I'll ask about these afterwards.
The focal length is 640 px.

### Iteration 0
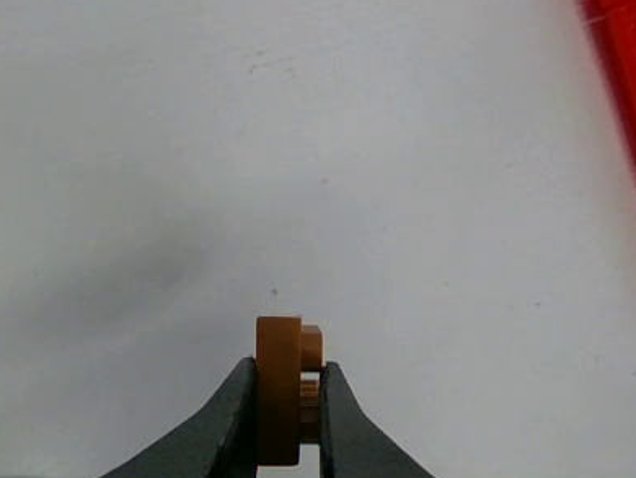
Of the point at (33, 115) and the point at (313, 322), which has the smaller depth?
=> The point at (33, 115).
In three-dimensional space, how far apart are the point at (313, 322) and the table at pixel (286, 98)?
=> 114mm.
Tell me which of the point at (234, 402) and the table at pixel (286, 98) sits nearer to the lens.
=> The point at (234, 402).
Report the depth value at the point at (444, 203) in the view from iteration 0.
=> 374mm.

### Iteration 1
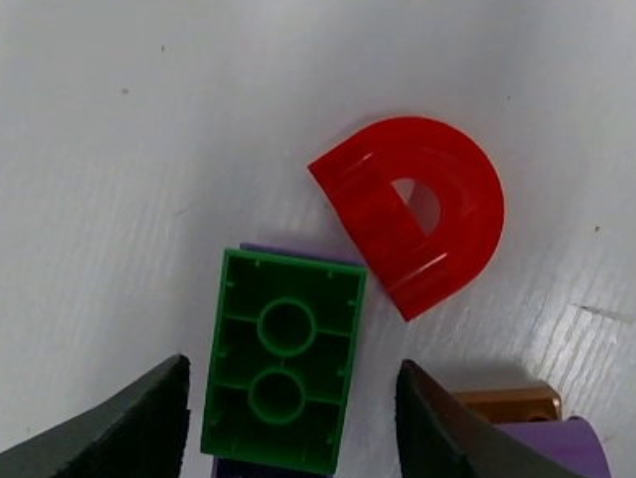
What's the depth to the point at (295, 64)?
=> 176mm.
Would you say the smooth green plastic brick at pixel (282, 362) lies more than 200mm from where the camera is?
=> No.
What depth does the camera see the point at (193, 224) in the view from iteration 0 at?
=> 300mm.

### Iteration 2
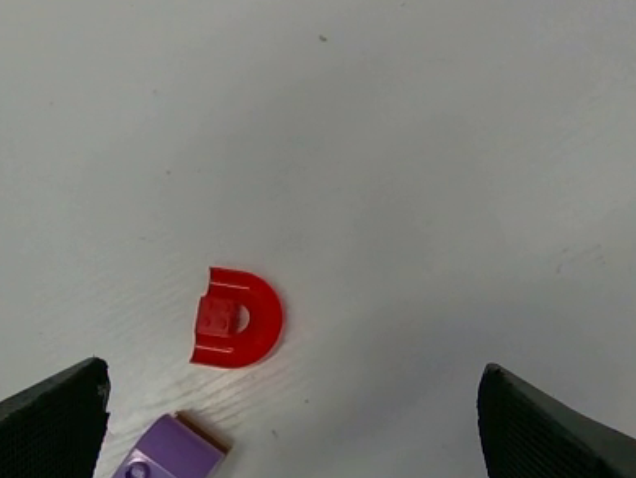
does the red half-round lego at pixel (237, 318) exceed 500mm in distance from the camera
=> No.

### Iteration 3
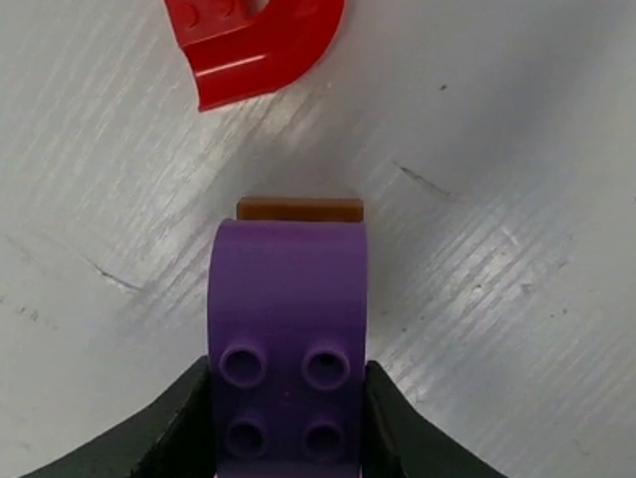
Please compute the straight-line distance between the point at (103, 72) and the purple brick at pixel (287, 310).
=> 81mm.
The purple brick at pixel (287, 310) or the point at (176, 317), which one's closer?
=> The purple brick at pixel (287, 310).
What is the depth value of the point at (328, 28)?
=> 143mm.
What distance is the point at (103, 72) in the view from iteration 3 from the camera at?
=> 162mm.

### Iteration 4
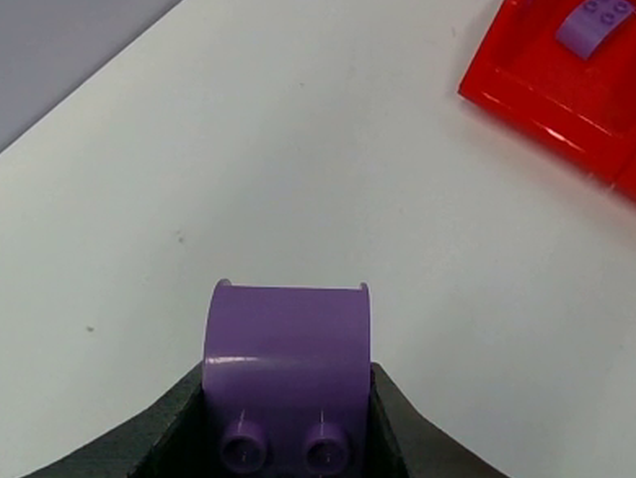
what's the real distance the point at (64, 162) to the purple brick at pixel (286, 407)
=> 383mm.

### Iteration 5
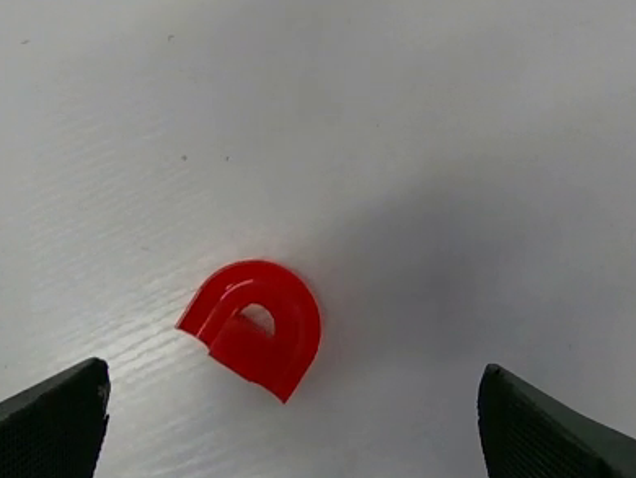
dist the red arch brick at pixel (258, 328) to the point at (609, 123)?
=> 149mm.
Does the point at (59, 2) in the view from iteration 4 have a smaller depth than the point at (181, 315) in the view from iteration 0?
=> No.
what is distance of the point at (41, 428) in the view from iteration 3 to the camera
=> 186mm.
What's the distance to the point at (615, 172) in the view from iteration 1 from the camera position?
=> 173mm.
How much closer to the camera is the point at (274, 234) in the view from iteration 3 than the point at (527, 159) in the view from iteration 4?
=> 318mm.
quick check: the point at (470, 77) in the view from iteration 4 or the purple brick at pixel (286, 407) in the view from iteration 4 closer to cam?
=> The purple brick at pixel (286, 407) in the view from iteration 4.
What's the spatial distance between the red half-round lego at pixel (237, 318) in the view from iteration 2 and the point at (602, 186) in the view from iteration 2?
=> 197mm.
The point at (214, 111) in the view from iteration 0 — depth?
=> 311mm.
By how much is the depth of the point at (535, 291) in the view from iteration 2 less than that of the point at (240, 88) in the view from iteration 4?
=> 163mm.
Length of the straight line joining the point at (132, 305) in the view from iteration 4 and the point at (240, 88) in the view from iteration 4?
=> 181mm.
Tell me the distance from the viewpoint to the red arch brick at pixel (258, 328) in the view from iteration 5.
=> 226mm.
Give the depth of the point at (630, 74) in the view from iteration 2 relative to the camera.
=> 342mm.
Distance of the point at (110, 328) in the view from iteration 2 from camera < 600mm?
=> Yes.
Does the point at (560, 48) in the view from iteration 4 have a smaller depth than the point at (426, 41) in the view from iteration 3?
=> No.
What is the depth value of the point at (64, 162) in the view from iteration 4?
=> 451mm.
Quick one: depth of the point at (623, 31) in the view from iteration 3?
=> 155mm.
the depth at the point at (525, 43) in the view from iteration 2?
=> 346mm.
